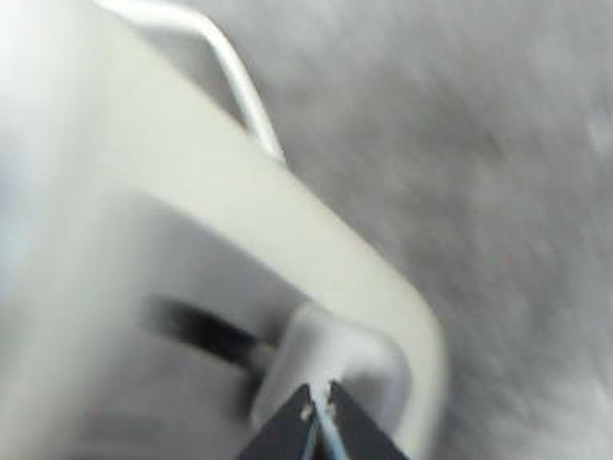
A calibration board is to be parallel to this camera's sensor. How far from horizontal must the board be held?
roughly 41°
